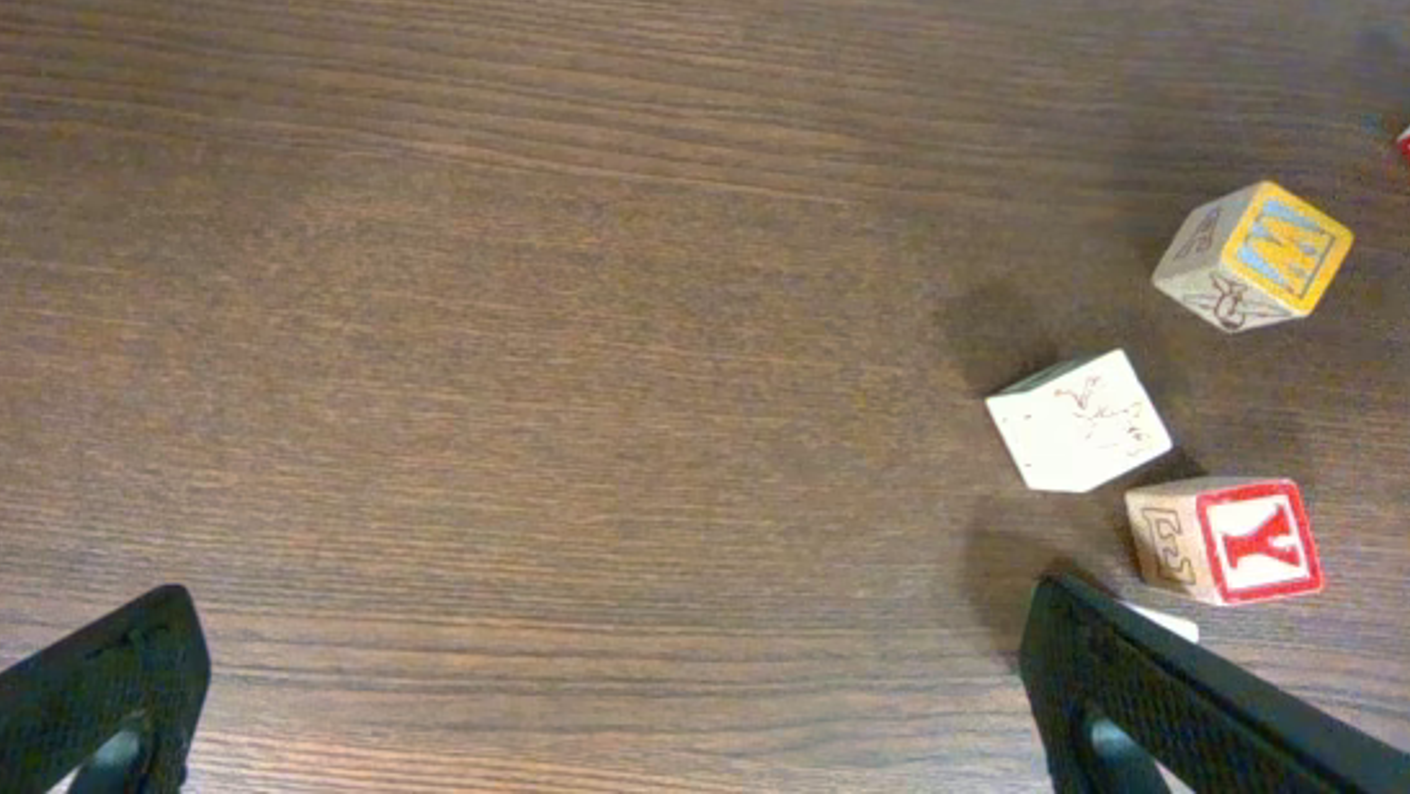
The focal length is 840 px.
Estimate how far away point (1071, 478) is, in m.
0.233
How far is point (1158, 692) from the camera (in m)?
0.073
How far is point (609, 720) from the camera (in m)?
0.244
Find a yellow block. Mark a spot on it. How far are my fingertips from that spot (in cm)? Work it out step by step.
Where the fingertips would meet: at (611, 628), depth ≈ 9.5 cm
Yellow block: at (1292, 241), depth ≈ 23.9 cm
Forward = object depth - fingertip depth = 23.9 - 9.5 = 14.4 cm
Right of the fingertips ≈ 19.5 cm
Down from the fingertips ≈ -6.0 cm
Straight-line distance = √(forward² + right² + down²) = √(14.4² + 19.5² + (-6.0)²) = 25.0 cm
